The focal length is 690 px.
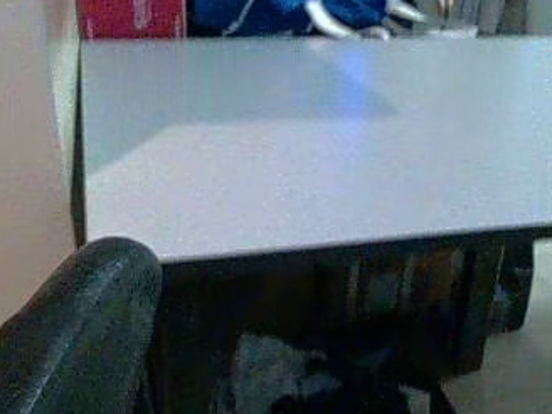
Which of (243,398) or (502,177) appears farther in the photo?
(243,398)

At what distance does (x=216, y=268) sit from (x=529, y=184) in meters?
0.27

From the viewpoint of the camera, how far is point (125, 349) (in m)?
0.09

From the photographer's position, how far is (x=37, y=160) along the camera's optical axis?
0.47 metres

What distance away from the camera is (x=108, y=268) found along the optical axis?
3.50 inches

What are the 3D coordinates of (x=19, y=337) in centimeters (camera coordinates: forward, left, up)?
(7.3, 2.7, -1.4)

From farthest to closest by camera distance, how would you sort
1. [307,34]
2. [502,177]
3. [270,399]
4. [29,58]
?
1. [307,34]
2. [270,399]
3. [502,177]
4. [29,58]

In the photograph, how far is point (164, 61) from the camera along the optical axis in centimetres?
91.6

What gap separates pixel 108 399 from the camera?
0.269 feet

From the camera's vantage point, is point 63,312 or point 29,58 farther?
point 29,58

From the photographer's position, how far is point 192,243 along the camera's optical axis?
0.42 metres

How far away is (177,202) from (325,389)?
55.6 cm

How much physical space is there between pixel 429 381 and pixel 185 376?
66.4 cm

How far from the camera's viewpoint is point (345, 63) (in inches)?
36.85

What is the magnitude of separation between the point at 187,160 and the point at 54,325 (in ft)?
1.61

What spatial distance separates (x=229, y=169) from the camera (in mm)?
545

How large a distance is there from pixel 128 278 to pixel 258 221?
36.0cm

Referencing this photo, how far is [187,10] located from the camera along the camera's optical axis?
1184 millimetres

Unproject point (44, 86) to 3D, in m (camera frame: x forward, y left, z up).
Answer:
(0.455, 0.147, 0.076)

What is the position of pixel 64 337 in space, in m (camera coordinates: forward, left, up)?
(0.073, 0.022, -0.014)

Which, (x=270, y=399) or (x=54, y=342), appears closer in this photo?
(x=54, y=342)

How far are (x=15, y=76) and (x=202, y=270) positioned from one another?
176 mm

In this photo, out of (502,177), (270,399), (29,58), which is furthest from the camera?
(270,399)
